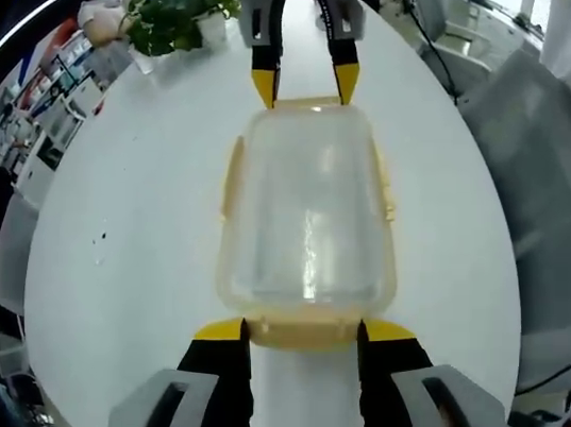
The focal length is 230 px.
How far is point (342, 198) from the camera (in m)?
0.209
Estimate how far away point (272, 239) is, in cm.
20.0
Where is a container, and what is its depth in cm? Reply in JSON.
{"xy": [305, 266], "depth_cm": 18.8}
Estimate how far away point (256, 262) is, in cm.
19.1
